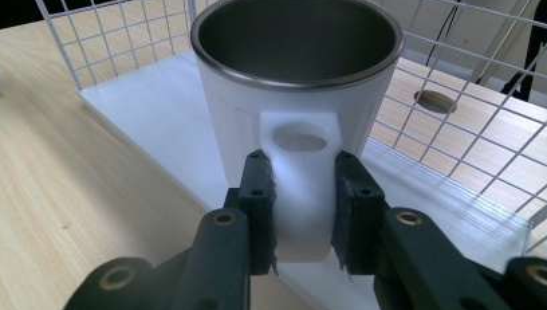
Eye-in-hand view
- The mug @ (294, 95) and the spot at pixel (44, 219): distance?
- 223 millimeters
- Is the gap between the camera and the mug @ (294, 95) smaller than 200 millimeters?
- yes
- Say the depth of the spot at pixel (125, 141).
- 276 millimeters
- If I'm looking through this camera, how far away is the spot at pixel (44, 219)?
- 211 millimeters
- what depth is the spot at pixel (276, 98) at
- 87 millimeters
